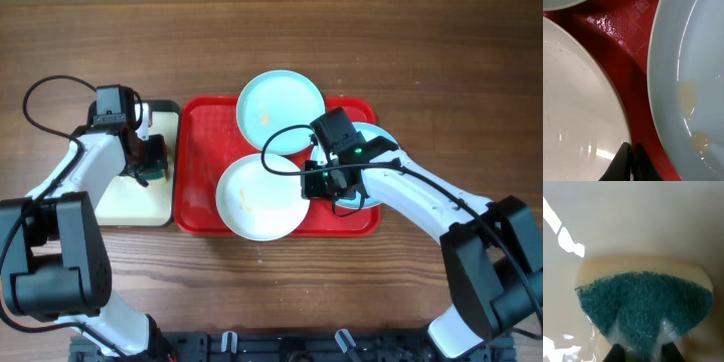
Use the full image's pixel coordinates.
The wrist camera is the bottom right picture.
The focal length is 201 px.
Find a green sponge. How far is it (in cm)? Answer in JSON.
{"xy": [645, 306], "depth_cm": 7.9}
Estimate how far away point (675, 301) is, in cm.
8.1
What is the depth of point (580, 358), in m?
0.105
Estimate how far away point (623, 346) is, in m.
0.081
